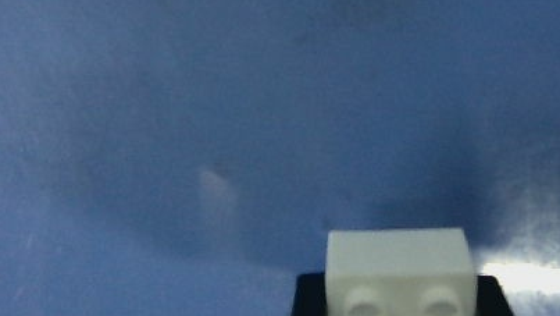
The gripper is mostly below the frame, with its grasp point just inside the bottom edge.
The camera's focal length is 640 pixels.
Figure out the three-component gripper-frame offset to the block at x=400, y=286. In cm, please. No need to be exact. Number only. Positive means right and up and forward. +0, +2, -2
